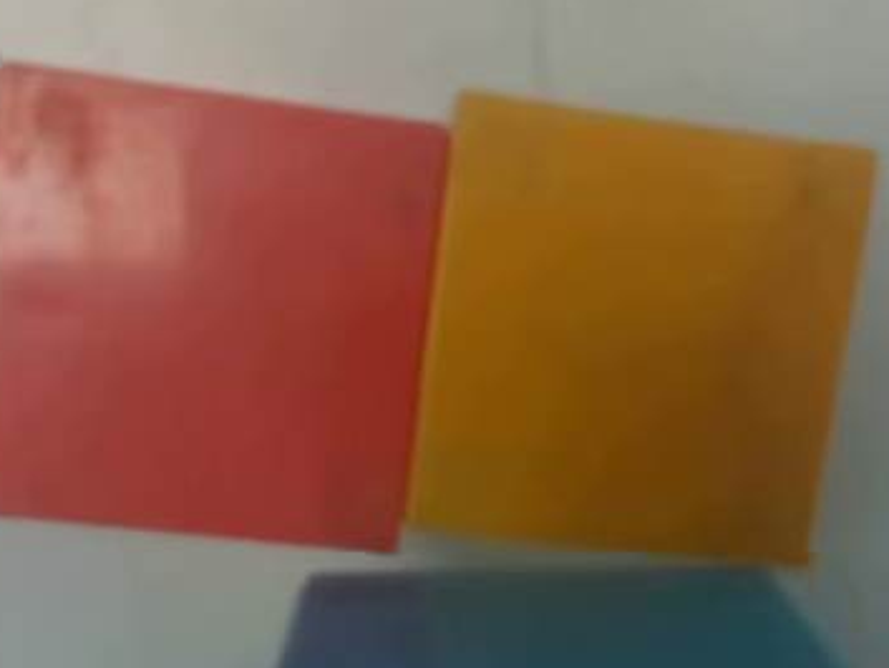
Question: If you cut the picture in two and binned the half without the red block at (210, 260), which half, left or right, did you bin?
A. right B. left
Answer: A. right

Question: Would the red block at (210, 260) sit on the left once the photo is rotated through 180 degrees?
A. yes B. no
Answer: B. no

